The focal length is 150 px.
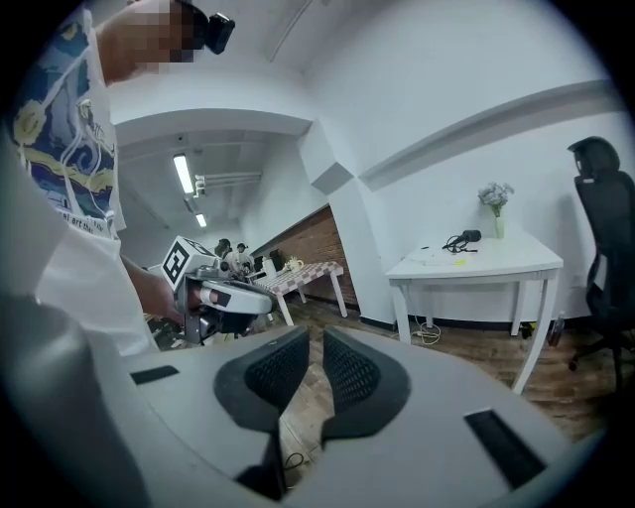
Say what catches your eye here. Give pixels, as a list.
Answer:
- hair dryer (468,237)

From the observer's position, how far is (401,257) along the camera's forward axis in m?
1.31

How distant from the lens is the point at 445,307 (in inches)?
40.53

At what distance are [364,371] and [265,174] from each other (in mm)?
3482

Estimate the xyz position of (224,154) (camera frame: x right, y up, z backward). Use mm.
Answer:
(-1855, 1938, -2388)

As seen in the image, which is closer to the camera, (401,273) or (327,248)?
(401,273)

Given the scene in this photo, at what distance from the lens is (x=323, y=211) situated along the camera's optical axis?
201.8 centimetres

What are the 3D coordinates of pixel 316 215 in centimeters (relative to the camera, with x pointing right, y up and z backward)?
(-3.1, 53.1, -217.8)

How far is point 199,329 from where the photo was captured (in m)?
0.18

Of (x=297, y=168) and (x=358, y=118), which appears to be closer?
(x=358, y=118)

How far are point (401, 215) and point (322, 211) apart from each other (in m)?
1.09

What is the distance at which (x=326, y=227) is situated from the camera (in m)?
2.07

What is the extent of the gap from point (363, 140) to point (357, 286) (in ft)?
4.70

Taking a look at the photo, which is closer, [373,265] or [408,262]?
[408,262]

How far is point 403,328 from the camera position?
830 millimetres

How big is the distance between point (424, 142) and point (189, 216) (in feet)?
19.81

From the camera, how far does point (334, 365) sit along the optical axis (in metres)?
0.09

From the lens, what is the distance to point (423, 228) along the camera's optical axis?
107.9cm
